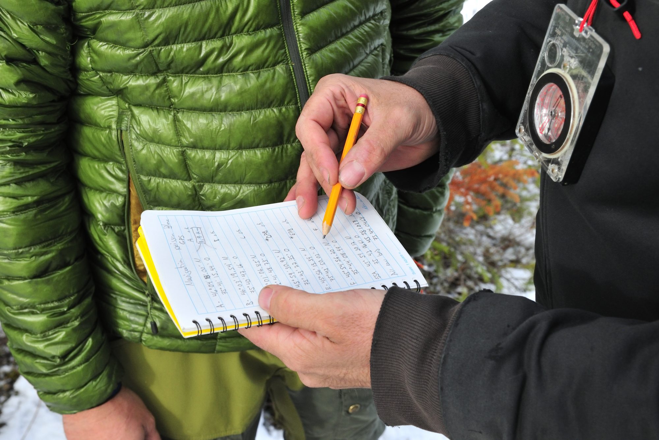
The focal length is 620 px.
i need the depth for the pencil seen at (345,151)
A) 46.3 centimetres
B) 23.7 centimetres
A) 46.3 centimetres
Is the compass dial seen at (551,112) less than 30 centimetres away from where the picture was taken?
A) No
B) Yes
A) No
is the camera less than 30 centimetres away from pixel (355,310)
A) Yes
B) No
B) No
Distance of the spiral notebook seen at (261,257) from the lens?
A) 45.2 centimetres
B) 66.2 centimetres
A) 45.2 centimetres
Estimate the depth separation of pixel (147,189) relative to the ribbed cuff seen at (410,357).
A) 24.2 centimetres
B) 42.3 centimetres
C) 13.8 centimetres
D) 7.9 centimetres
C) 13.8 centimetres
From the camera's point of view, is pixel (187,108) or pixel (632,107) farther away?
A) pixel (187,108)
B) pixel (632,107)
A) pixel (187,108)
